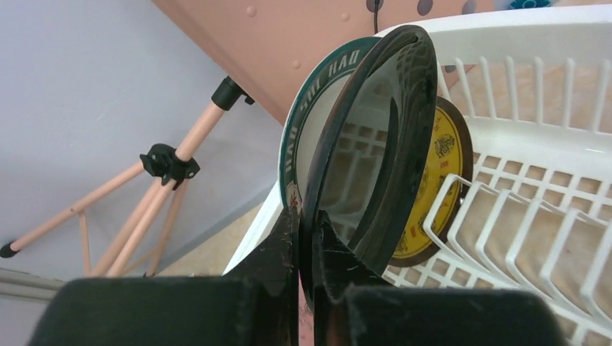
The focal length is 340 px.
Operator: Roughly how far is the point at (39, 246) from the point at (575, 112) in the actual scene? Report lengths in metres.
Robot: Roughly 0.680 metres in a straight line.
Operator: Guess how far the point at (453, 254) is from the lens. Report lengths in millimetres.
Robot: It's about 310 millimetres away.
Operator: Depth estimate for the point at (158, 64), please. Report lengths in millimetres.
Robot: The point at (158, 64) sits about 352 millimetres away.
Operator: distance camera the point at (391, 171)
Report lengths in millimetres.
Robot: 195 millimetres from the camera.
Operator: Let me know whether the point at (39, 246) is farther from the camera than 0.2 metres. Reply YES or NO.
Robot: YES
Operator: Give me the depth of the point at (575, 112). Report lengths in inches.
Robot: Approximately 10.8 inches.
